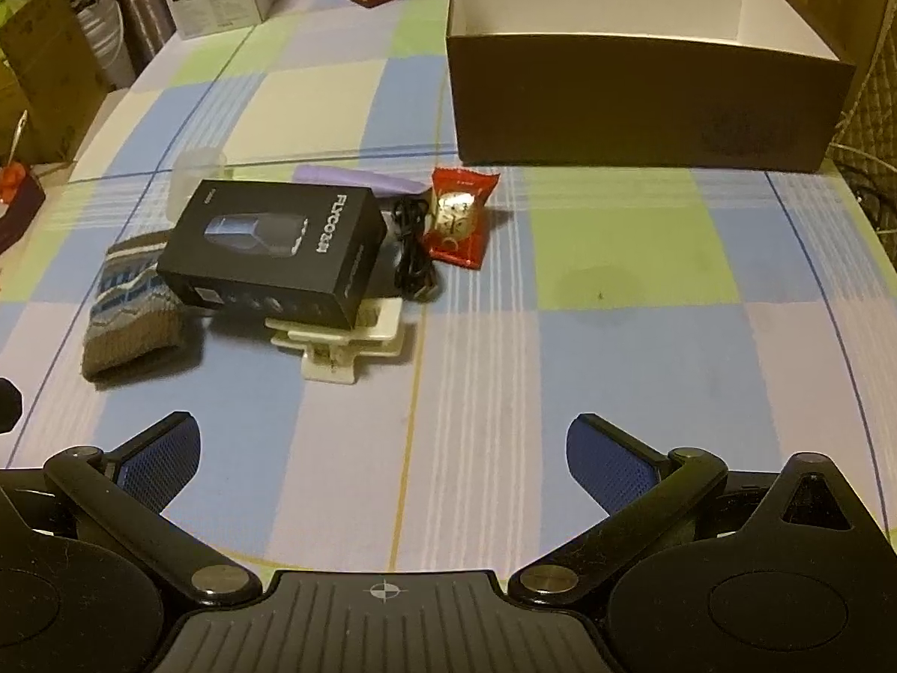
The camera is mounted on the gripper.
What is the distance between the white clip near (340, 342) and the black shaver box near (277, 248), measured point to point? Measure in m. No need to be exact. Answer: About 0.07 meters apart.
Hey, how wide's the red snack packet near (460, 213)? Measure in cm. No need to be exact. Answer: I'd put it at 4 centimeters.
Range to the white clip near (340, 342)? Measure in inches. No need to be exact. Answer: Roughly 13 inches.
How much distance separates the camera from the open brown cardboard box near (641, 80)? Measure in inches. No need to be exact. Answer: I'd estimate 15 inches.
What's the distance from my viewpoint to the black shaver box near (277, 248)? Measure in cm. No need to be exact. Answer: The depth is 33 centimeters.
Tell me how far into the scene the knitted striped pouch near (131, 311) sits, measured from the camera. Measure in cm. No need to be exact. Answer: Roughly 37 centimeters from the viewpoint.
